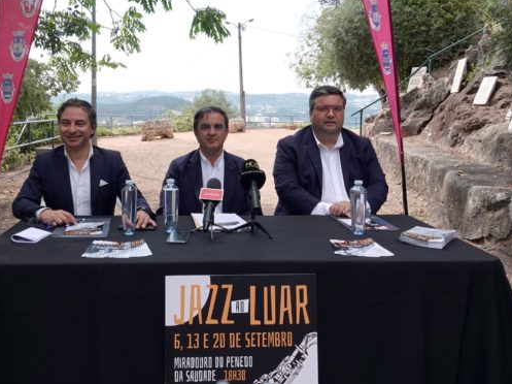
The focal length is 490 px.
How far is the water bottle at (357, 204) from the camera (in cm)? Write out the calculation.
Edges: (357, 179), (359, 235)
Real size ≈ 22.8 cm
Size in the image = √((359 − 357)² + (235 − 179)²) = 56 px
Depth = focal length × real size / size in the image = 490 × 22.8 / 56 = 199.5 cm
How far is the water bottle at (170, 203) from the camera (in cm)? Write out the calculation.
Edges: (169, 178), (169, 234)
Real size ≈ 23.3 cm
Size in the image = 234 − 178 = 56 px
Depth = focal length × real size / size in the image = 490 × 23.3 / 56 = 203.9 cm
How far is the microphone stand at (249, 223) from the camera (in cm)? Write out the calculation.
Edges: (226, 231), (272, 238)
Real size ≈ 19.4 cm
Size in the image = √((272 − 226)² + (238 − 231)²) = 47 px
Depth = focal length × real size / size in the image = 490 × 19.4 / 47 = 202.3 cm
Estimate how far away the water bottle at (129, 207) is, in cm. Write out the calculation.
Edges: (129, 179), (127, 235)
Real size ≈ 22.8 cm
Size in the image = √((129 − 127)² + (235 − 179)²) = 56 px
Depth = focal length × real size / size in the image = 490 × 22.8 / 56 = 199.5 cm
